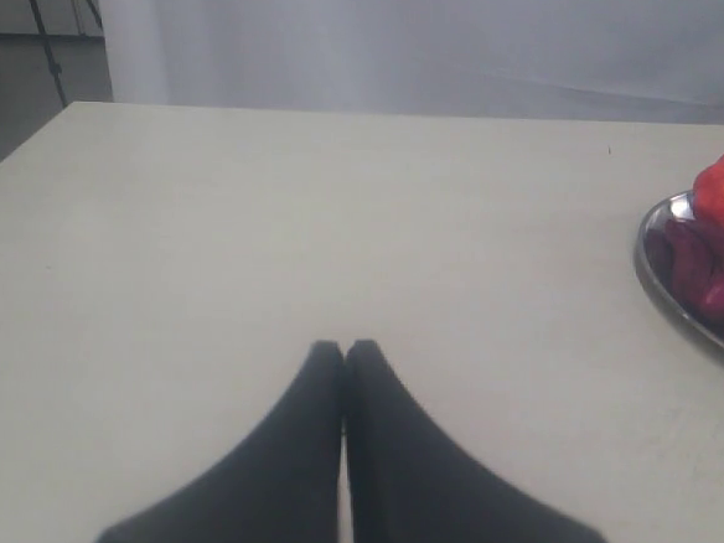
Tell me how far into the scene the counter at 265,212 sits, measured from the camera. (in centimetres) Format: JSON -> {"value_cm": 50.3}
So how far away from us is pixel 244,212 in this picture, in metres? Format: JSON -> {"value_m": 0.502}
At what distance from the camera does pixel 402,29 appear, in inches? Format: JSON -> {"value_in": 33.4}
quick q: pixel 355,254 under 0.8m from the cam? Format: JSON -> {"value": true}
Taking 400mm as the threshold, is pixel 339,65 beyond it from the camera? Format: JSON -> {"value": true}
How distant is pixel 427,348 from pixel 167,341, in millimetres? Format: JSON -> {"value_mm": 161}
